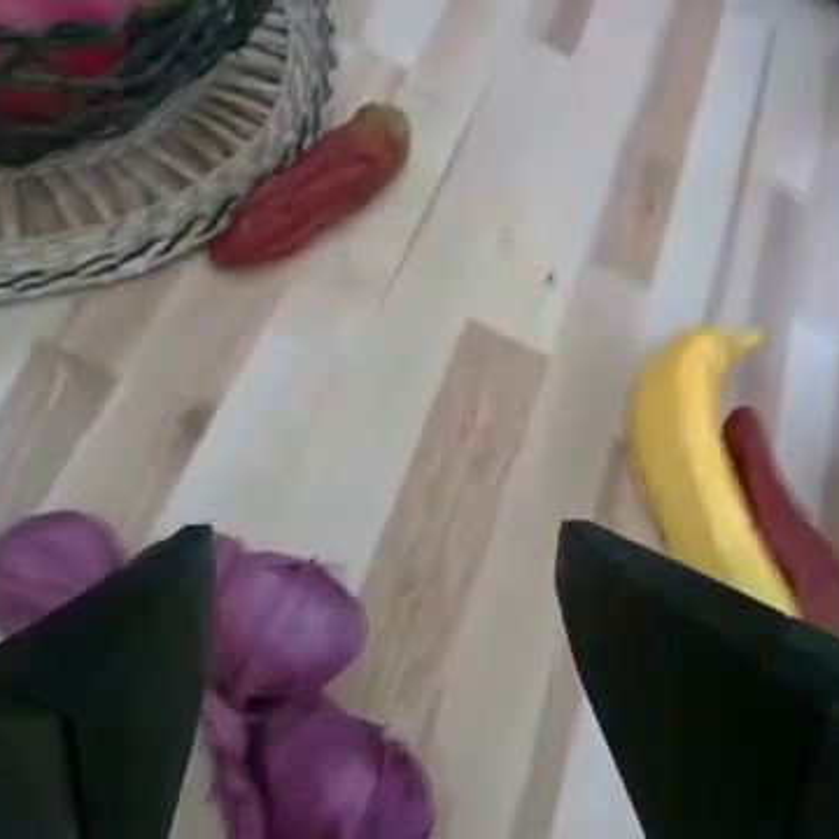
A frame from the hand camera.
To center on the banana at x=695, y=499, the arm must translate right.
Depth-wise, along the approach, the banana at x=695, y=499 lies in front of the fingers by 20.9 centimetres.
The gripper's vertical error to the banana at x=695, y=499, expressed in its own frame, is 8.9 centimetres down.
